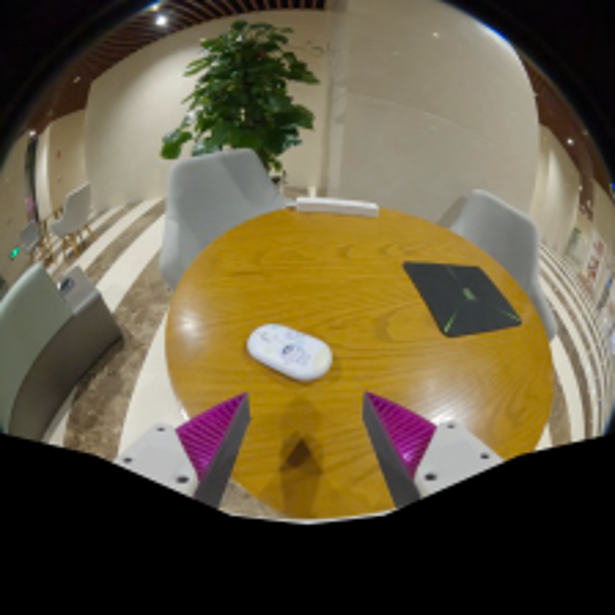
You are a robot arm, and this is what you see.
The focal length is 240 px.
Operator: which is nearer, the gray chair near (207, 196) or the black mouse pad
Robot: the black mouse pad
